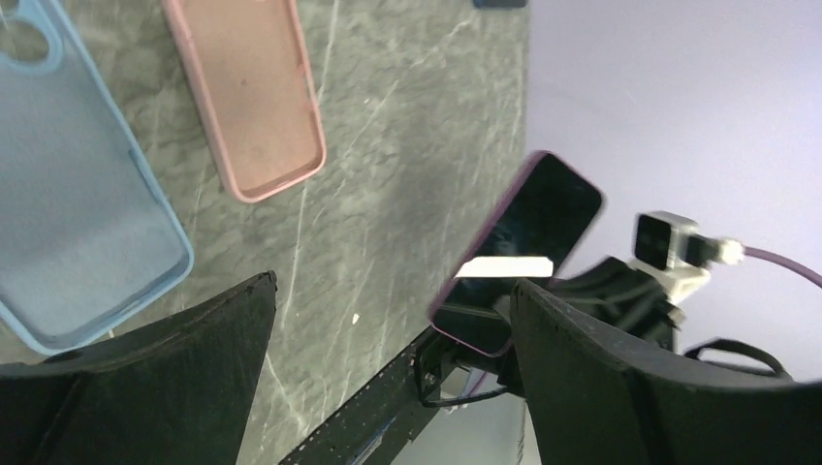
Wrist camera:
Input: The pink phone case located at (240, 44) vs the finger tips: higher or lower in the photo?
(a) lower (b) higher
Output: (b)
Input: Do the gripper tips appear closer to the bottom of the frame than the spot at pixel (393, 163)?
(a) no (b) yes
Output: (b)
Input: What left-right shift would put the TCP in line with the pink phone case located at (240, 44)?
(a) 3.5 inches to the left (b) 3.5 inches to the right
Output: (a)
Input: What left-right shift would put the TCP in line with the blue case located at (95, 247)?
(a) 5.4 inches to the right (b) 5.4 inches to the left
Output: (b)
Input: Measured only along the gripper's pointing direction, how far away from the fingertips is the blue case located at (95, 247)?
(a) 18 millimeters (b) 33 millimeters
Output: (b)
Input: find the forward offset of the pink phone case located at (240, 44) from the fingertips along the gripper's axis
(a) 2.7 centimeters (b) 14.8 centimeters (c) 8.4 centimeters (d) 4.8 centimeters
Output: (b)
